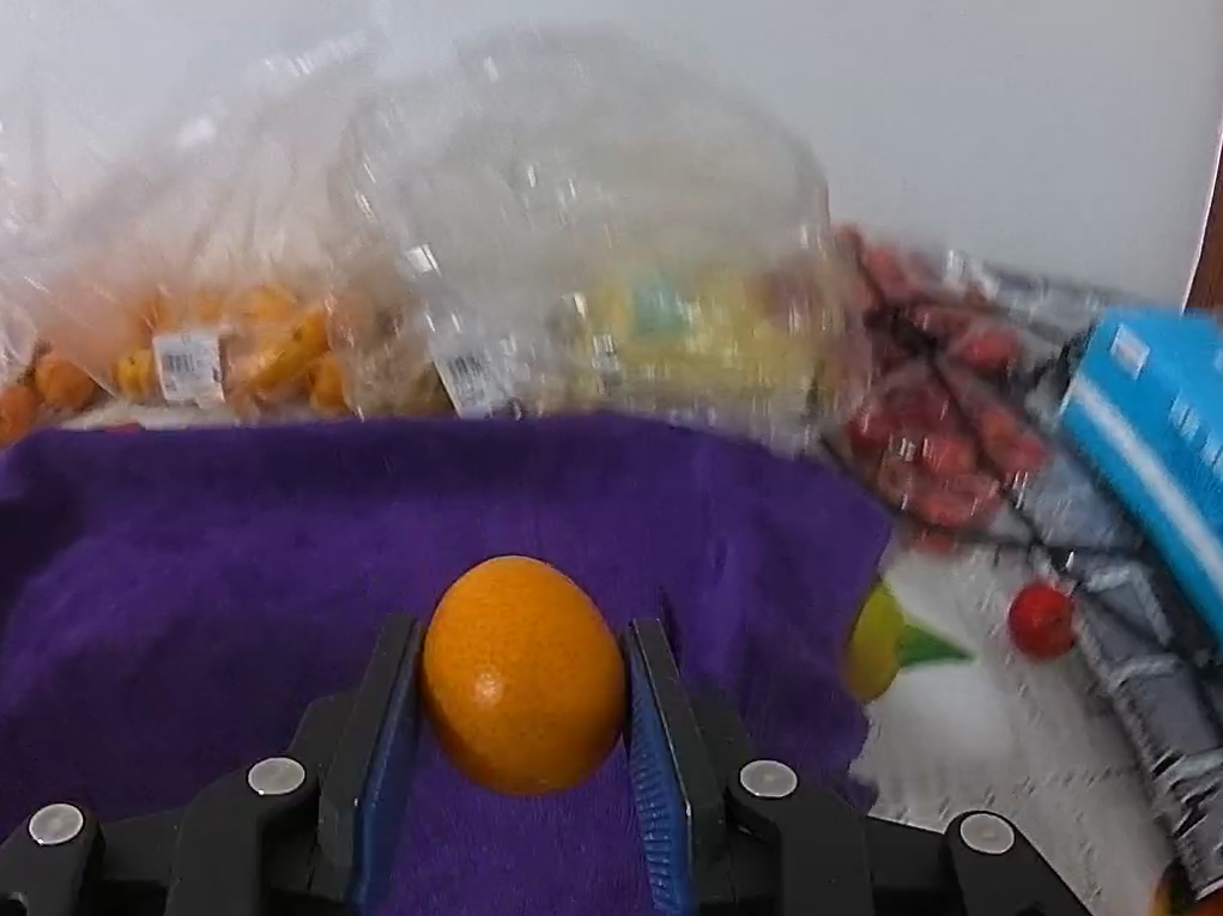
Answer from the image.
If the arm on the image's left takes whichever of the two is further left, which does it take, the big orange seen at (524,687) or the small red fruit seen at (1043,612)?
the big orange

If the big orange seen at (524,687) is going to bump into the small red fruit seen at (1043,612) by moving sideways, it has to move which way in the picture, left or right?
right

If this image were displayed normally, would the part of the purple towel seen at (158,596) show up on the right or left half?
left

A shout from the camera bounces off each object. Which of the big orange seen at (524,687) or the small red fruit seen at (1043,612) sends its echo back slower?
the small red fruit

